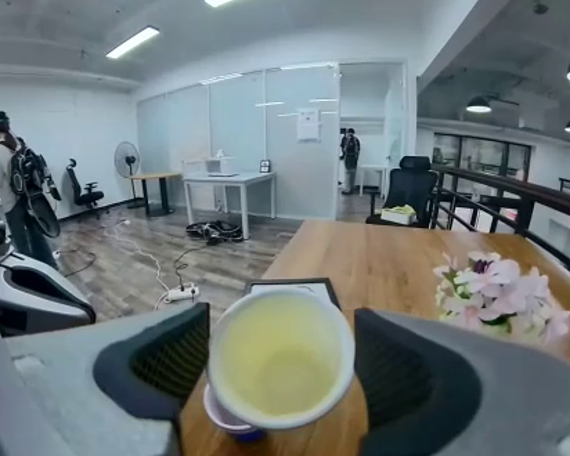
Which is the closer of the two, the spot at x=134, y=127 or the yellow cup @ x=280, y=358?
It's the yellow cup @ x=280, y=358.
Depth of the spot at x=234, y=43 from the viewer?
Depth: 2.67 m.
I need to know: is the spot at x=378, y=44 nearer the camera than the spot at x=212, y=343 is? Yes or no?
no
How much distance separates the camera from the spot at x=306, y=107?
2.76 m or so.
How far off is the yellow cup @ x=280, y=358 from the spot at x=212, y=343?
Estimated: 0.04 m.
